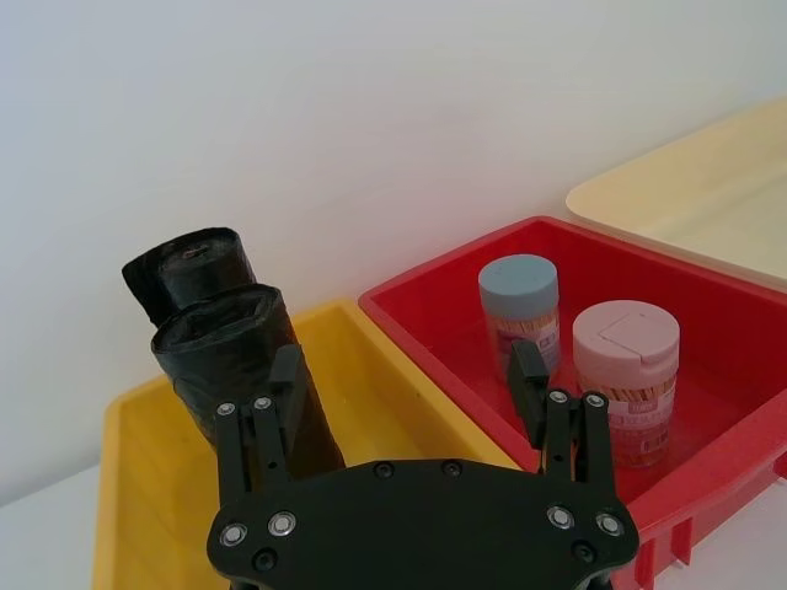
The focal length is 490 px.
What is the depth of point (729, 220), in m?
0.478
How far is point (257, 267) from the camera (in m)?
0.363
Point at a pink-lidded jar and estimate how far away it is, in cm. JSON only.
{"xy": [627, 341], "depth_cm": 23.0}
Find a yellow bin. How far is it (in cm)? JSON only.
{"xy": [386, 411], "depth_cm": 34.8}
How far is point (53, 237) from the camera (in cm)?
29.8
